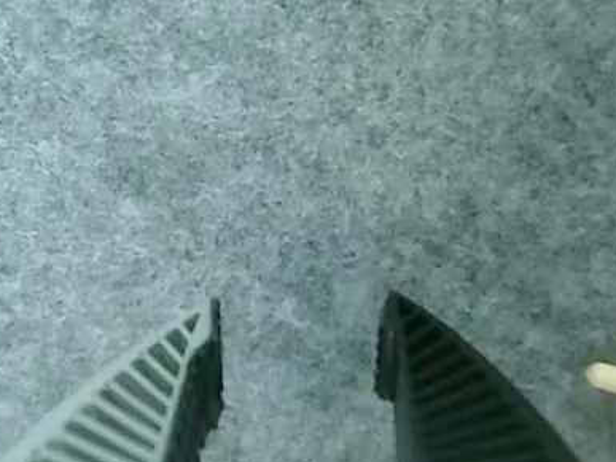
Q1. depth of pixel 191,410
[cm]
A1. Approximately 10.7 cm

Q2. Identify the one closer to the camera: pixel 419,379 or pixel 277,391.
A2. Pixel 419,379

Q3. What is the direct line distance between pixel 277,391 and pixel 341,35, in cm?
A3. Approximately 7.9 cm

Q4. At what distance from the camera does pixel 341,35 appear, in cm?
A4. Approximately 15.5 cm

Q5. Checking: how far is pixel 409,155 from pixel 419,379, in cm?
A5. Approximately 6.2 cm

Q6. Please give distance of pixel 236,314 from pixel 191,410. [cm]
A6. Approximately 5.1 cm

